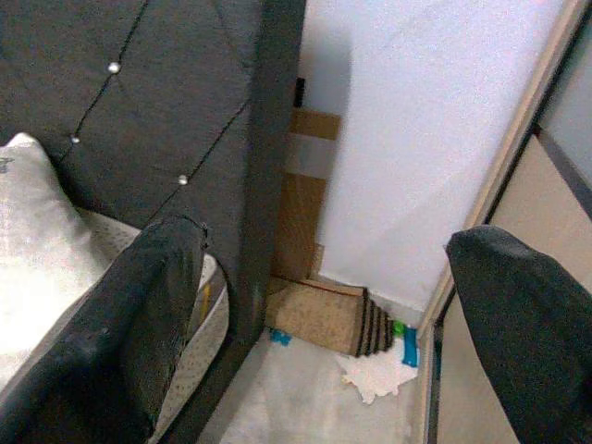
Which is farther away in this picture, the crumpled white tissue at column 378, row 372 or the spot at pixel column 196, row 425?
the crumpled white tissue at column 378, row 372
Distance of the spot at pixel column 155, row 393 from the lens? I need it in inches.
approximately 2.9 inches
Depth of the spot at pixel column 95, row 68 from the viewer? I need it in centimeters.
approximately 67.7 centimeters
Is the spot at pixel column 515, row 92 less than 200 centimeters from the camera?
yes
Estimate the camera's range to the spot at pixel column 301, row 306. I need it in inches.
approximately 43.1 inches
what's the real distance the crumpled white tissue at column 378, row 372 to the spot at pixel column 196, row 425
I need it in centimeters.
approximately 47.9 centimeters
